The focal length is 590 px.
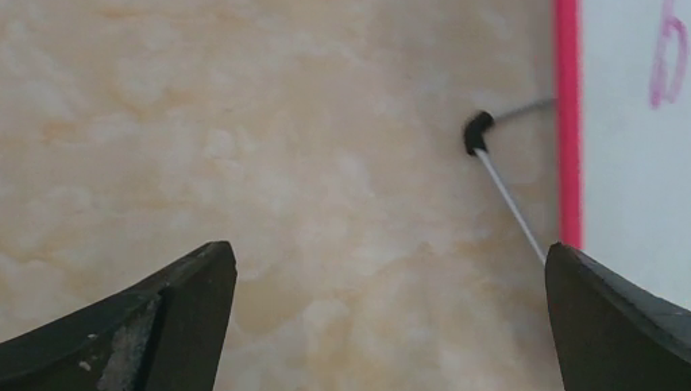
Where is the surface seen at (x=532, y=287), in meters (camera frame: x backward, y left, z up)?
(-0.278, -0.091, -0.045)

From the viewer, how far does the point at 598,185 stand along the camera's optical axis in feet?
0.620

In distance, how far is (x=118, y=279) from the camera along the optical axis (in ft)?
0.833

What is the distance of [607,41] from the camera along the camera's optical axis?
170 millimetres

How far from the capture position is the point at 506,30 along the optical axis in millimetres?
343

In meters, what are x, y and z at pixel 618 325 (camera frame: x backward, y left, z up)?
(-0.098, -0.047, -0.023)

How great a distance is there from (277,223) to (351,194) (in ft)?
0.127

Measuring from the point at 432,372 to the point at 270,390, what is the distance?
0.070 m

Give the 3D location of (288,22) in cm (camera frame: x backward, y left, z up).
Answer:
(-32.2, 3.1, 9.6)

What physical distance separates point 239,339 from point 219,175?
7.7 cm

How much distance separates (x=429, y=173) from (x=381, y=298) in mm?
71

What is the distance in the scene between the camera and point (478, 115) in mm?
310

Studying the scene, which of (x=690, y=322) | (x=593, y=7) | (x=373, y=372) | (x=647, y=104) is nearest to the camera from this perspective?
(x=690, y=322)

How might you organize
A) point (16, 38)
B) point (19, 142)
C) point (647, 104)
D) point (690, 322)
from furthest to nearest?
1. point (16, 38)
2. point (19, 142)
3. point (647, 104)
4. point (690, 322)

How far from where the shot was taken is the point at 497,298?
10.76 inches

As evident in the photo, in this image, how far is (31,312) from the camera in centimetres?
24.4

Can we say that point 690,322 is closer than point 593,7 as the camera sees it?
Yes

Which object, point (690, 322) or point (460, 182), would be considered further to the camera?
point (460, 182)

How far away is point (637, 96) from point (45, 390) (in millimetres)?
181

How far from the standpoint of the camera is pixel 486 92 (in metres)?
0.322

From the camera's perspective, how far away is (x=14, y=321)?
9.52 inches

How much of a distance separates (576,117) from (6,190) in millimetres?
237

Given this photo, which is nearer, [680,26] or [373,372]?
[680,26]
